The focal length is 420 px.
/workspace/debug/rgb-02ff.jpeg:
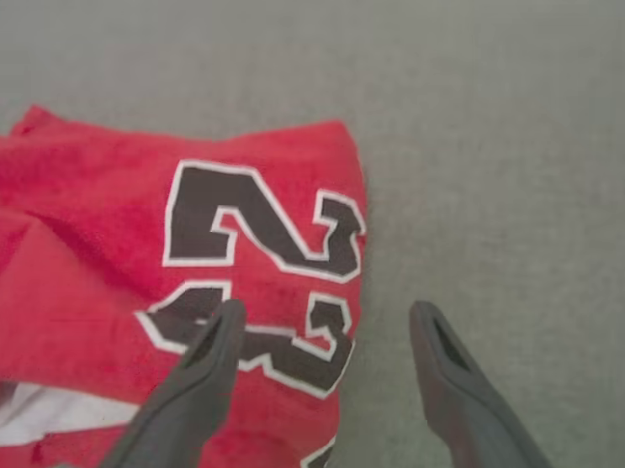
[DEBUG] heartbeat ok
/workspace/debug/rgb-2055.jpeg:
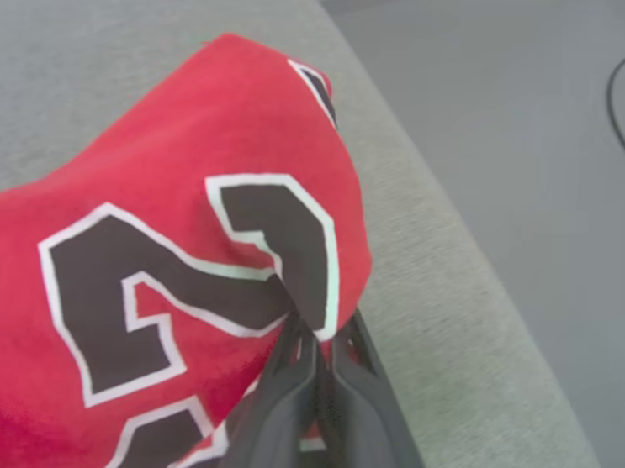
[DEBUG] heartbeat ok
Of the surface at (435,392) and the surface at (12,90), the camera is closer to the surface at (435,392).
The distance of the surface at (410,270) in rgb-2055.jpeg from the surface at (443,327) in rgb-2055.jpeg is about 29 millimetres.
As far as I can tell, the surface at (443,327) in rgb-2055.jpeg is 182 millimetres from the camera.
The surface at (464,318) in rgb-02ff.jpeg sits 178 millimetres from the camera.
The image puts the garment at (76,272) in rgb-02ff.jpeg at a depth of 145 millimetres.
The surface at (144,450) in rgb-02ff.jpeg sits 63 millimetres from the camera.
